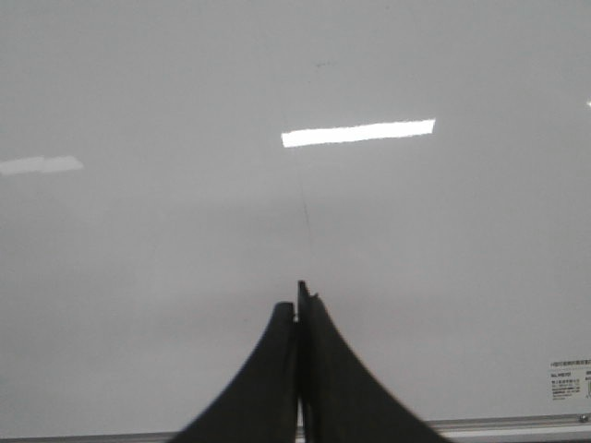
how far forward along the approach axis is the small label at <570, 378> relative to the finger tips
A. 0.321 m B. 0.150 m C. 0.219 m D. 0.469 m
B

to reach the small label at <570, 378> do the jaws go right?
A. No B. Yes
B

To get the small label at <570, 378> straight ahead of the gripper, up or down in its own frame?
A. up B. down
B

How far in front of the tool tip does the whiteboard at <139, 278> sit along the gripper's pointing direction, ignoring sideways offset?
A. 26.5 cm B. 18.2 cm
B

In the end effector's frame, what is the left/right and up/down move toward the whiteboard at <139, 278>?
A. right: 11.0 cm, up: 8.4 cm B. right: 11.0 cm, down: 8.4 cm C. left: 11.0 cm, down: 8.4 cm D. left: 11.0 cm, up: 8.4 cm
C

